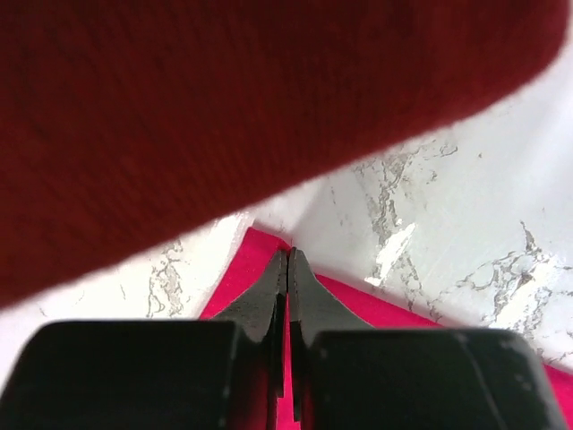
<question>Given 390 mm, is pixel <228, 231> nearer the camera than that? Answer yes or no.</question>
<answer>yes</answer>
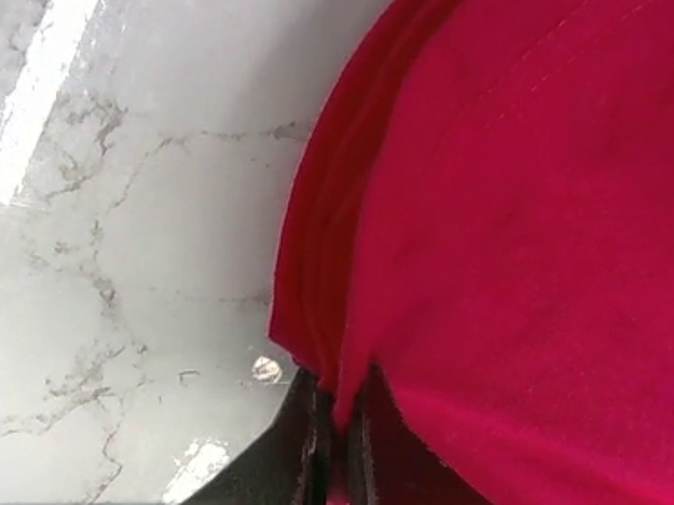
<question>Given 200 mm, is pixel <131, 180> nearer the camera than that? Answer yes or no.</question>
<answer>yes</answer>
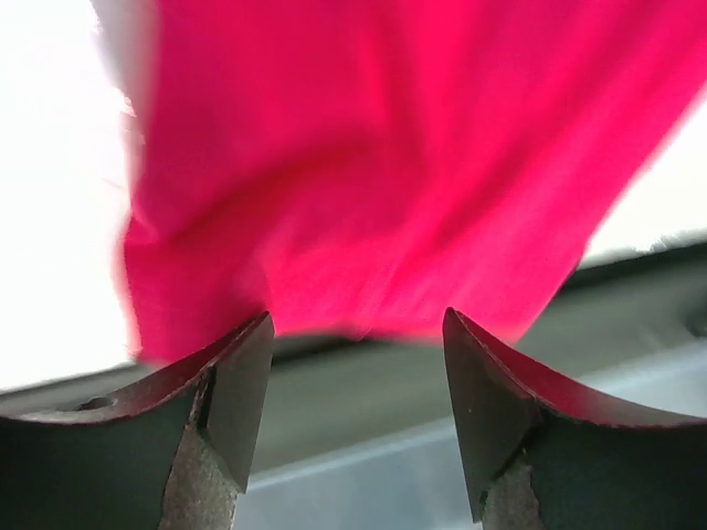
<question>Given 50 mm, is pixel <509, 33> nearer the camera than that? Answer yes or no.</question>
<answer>no</answer>
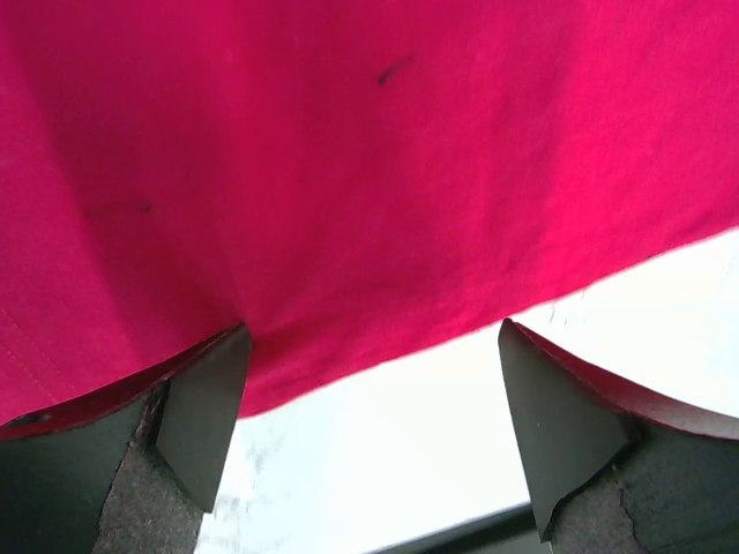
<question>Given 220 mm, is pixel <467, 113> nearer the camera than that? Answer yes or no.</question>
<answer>yes</answer>
